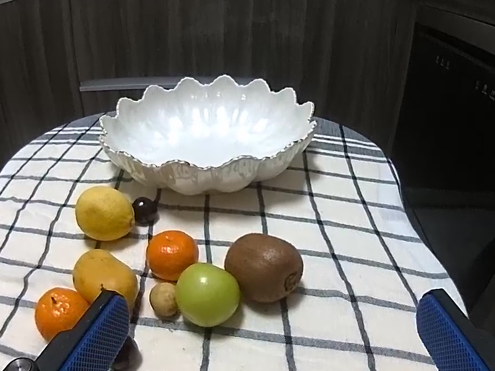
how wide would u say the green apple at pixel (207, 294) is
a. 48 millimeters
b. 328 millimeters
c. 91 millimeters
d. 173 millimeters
a
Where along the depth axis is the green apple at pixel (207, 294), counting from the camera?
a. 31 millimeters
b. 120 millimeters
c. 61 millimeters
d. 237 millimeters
d
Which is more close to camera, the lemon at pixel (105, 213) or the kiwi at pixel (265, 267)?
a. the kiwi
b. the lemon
a
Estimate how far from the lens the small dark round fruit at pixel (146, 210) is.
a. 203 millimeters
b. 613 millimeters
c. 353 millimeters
c
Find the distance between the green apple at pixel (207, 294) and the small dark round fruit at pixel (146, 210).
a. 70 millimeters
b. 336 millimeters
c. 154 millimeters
c
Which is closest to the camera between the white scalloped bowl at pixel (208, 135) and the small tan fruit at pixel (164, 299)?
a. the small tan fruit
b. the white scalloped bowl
a
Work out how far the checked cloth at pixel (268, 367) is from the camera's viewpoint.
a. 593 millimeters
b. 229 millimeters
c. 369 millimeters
b
